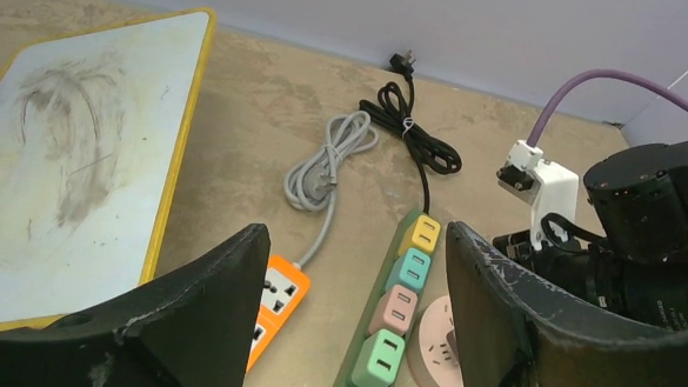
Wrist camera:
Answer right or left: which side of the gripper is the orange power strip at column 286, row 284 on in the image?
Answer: Left
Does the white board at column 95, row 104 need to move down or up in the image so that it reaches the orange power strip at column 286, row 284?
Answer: Down
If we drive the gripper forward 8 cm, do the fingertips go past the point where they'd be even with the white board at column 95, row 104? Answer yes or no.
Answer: No
